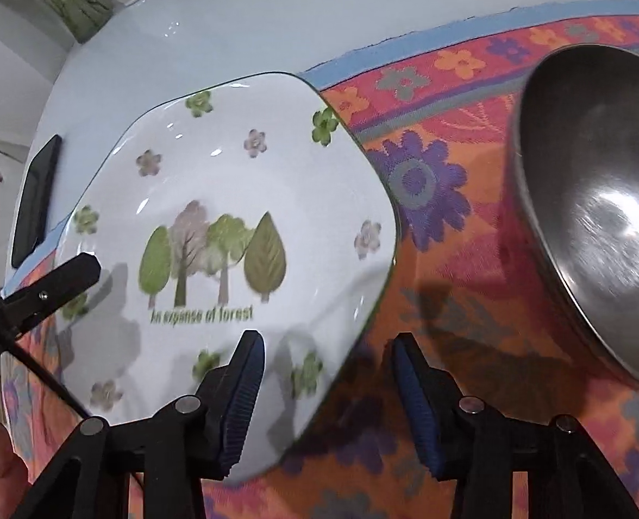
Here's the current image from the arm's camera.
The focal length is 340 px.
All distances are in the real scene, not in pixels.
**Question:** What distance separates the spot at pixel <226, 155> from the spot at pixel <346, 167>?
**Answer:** about 7.7 cm

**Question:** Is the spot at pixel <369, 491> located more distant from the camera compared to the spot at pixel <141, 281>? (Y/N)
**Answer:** N

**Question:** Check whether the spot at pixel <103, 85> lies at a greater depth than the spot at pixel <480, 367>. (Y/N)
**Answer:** Y

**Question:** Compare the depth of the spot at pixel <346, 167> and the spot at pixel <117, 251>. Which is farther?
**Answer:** the spot at pixel <117, 251>

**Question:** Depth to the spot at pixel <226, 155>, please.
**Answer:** about 16.8 cm

